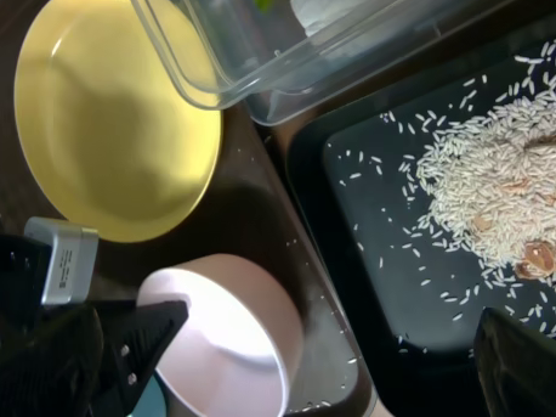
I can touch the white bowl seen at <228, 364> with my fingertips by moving 1.6 in left, 6.4 in down and 5.5 in forward.
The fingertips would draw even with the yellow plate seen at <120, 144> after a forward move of 8.7 in.
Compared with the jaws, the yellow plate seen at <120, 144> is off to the left.
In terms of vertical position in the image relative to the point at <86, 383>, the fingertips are further up.
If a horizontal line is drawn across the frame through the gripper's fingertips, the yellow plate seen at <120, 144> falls above it.
